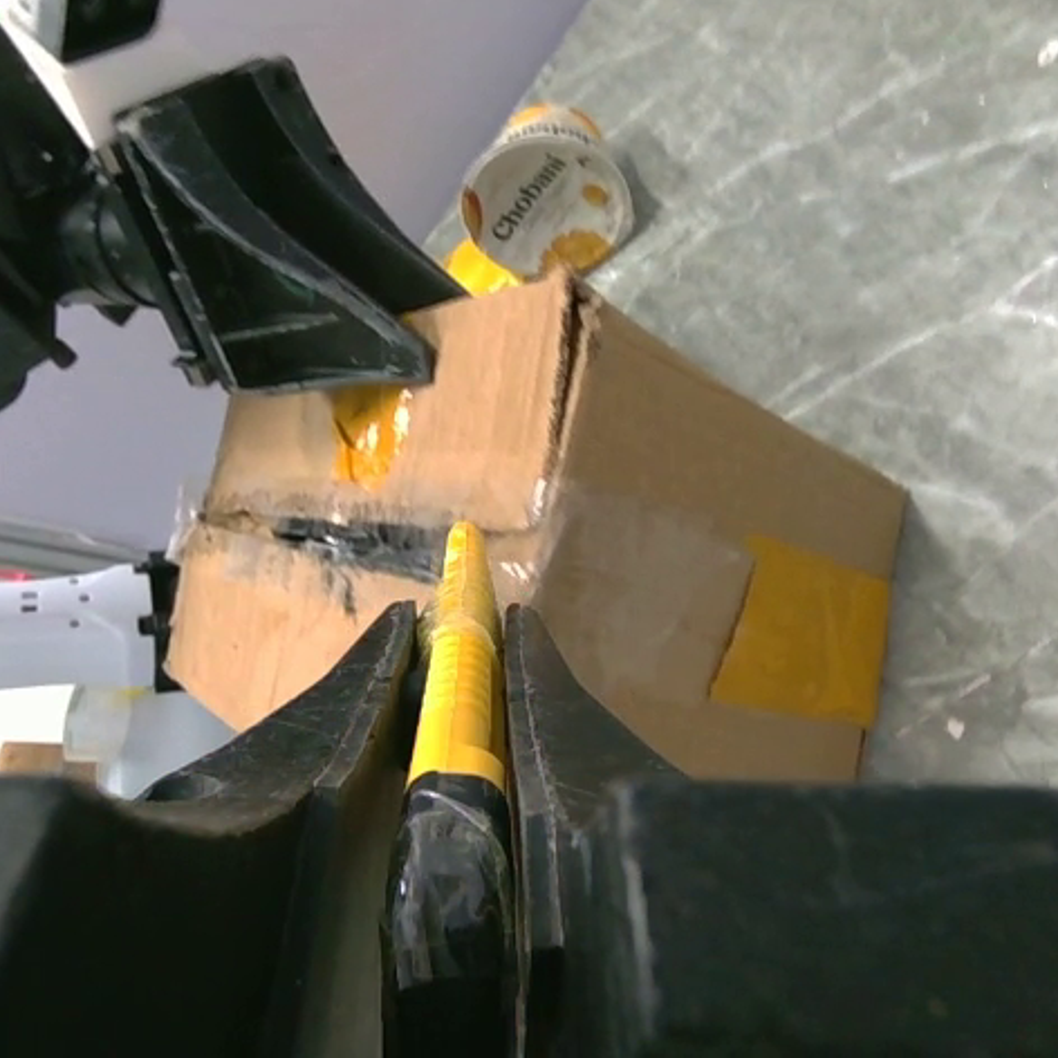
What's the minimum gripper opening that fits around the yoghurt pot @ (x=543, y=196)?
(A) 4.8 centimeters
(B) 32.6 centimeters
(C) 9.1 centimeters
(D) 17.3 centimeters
C
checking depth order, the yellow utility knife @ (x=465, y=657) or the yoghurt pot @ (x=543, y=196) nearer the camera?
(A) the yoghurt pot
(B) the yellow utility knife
B
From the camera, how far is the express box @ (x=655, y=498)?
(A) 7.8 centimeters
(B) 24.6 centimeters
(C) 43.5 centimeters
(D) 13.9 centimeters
B
